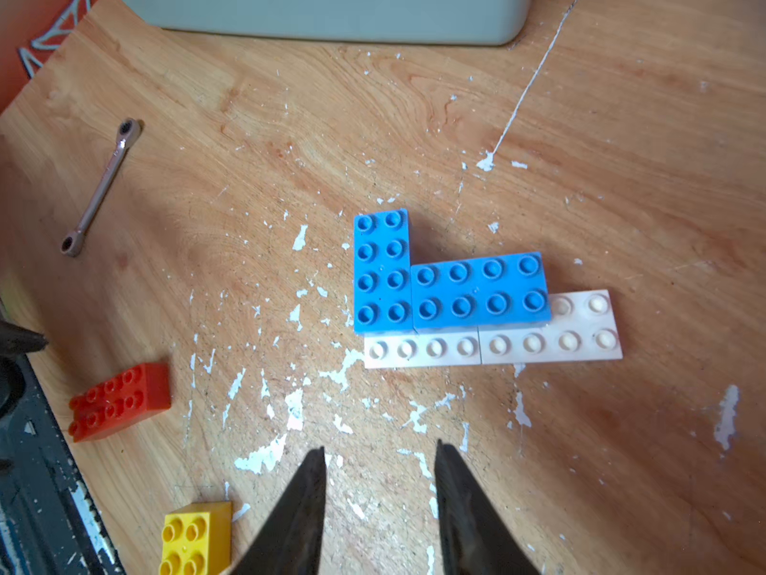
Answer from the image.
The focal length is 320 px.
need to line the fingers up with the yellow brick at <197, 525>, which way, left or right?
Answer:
left
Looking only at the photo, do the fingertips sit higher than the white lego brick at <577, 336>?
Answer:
no
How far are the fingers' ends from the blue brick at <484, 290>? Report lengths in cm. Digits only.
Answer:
9.2
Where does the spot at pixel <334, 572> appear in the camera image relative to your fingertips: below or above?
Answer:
below
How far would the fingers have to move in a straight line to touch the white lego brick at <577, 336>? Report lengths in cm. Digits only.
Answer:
12.2
